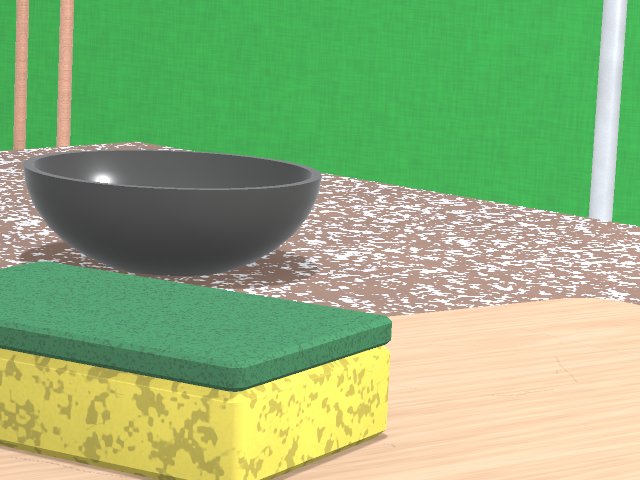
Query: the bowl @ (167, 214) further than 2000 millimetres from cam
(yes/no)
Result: no
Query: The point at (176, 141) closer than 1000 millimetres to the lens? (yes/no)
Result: no
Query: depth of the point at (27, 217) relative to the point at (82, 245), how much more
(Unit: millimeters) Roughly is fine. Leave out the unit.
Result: 108
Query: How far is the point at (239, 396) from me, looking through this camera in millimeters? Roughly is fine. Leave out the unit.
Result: 413
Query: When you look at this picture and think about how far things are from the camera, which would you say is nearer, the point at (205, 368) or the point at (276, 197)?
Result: point at (205, 368)
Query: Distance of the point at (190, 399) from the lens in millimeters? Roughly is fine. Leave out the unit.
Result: 416
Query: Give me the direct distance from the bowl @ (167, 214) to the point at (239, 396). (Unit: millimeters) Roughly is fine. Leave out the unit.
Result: 217
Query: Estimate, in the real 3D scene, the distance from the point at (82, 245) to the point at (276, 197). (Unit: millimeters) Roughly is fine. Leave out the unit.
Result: 62
